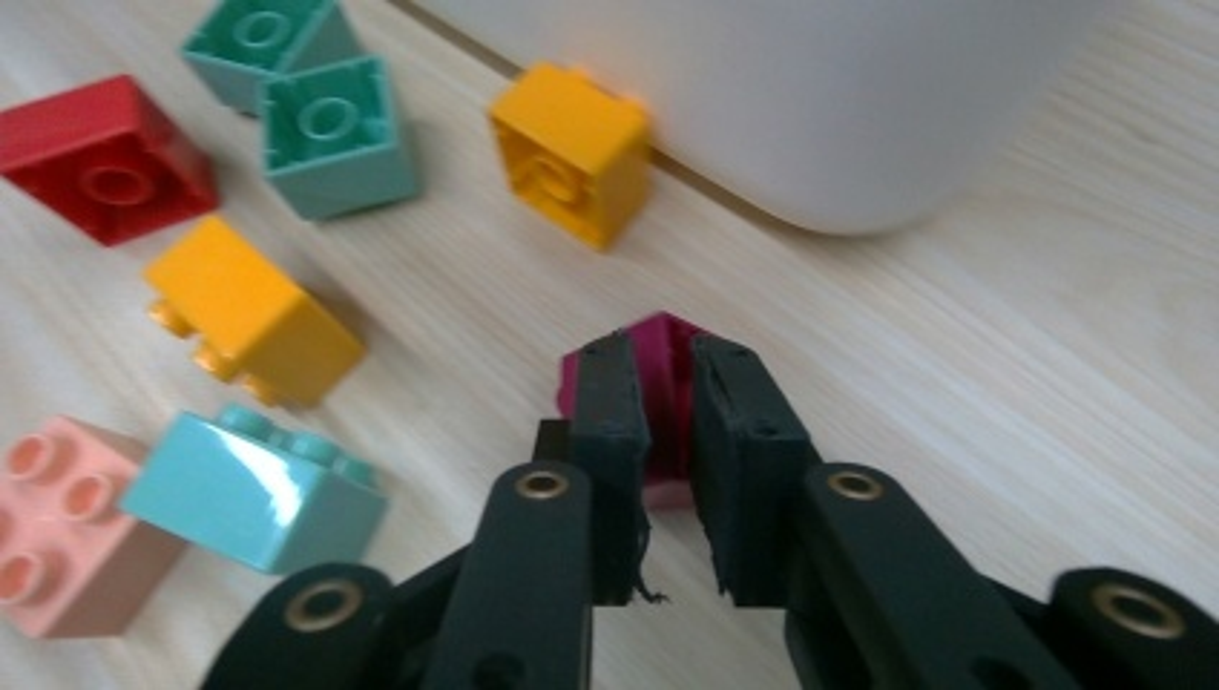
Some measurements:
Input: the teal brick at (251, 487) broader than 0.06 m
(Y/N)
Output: N
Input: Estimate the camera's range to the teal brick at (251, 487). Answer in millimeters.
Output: 106 mm
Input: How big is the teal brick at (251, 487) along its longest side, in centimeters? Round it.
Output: 4 cm
